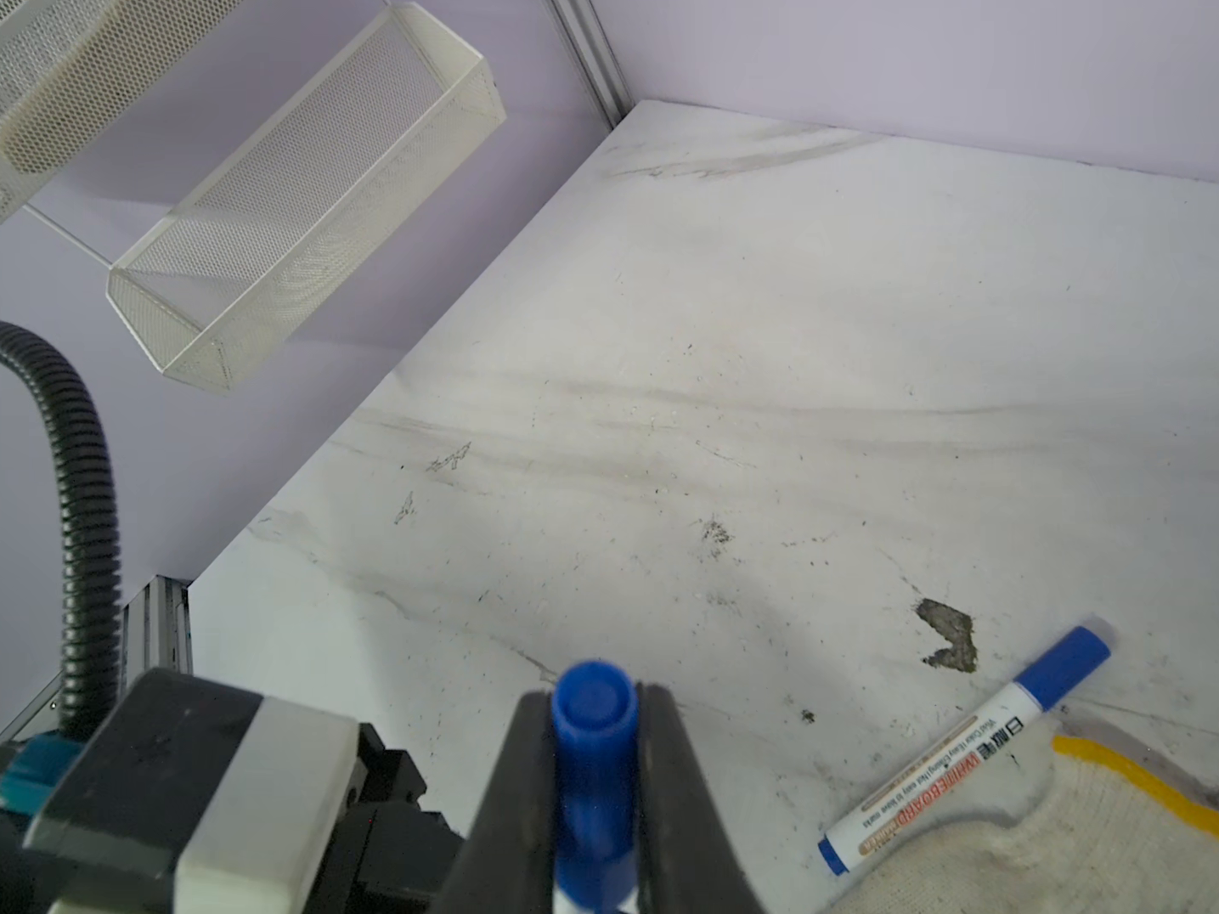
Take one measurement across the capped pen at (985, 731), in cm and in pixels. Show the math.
True size ≈ 13.9 cm
Endpoints: (825, 862), (1101, 637)
Size in the image = √((1101 - 825)² + (862 - 637)²) = 356 px
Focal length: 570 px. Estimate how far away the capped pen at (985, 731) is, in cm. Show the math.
Distance = focal length × true size / size in the image = 570 × 13.9 / 356 = 22.3 cm
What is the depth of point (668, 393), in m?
0.414
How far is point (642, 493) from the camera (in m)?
0.381
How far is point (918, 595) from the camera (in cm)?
27.4
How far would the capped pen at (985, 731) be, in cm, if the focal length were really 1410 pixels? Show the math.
Distance = focal length × true size / size in the image = 1410 × 13.9 / 356 = 55.1 cm
